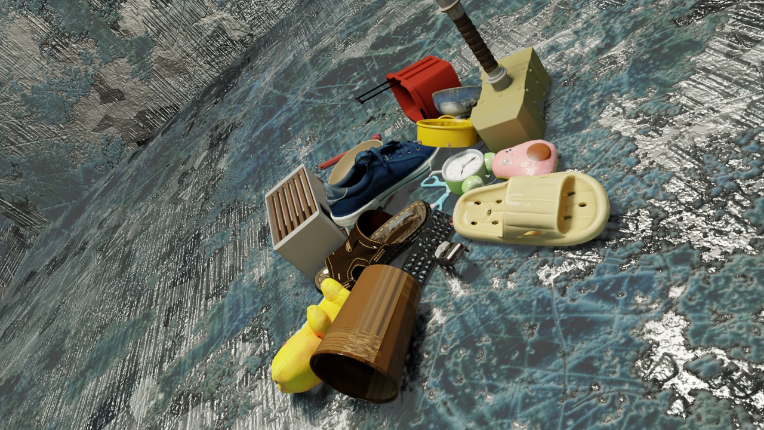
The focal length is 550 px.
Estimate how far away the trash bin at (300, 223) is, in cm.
114.4
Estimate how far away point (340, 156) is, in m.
1.332
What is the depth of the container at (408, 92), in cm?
119.6
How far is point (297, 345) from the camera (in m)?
0.967
